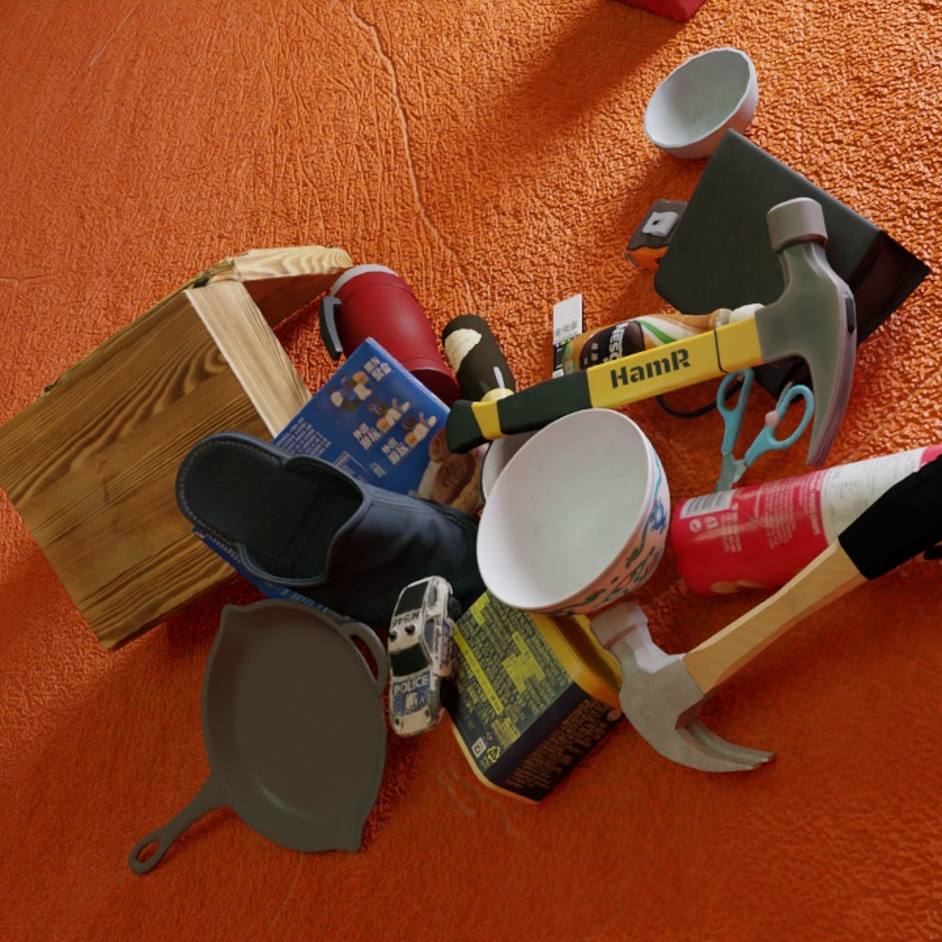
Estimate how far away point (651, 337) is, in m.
0.848
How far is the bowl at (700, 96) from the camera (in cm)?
103.5
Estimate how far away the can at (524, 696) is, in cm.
83.2
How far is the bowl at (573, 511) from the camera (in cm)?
79.8
